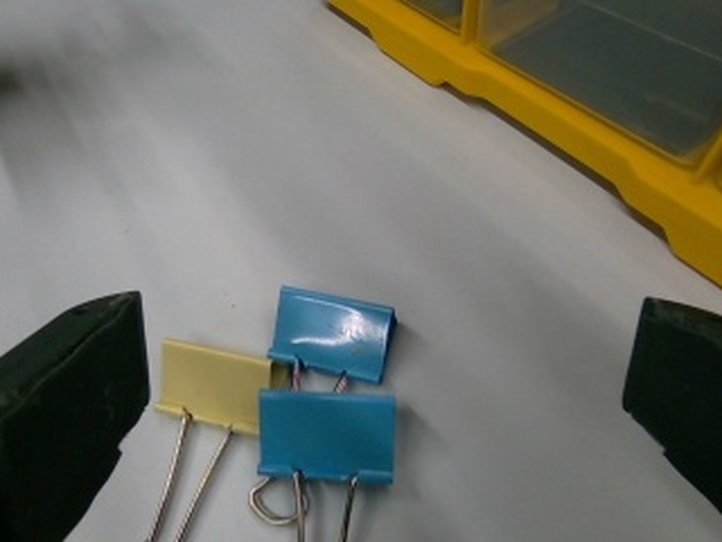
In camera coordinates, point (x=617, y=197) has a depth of 208 mm.
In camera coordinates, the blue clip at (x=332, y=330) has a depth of 171 mm.
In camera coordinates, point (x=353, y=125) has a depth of 252 mm.
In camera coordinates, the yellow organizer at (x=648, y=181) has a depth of 184 mm.
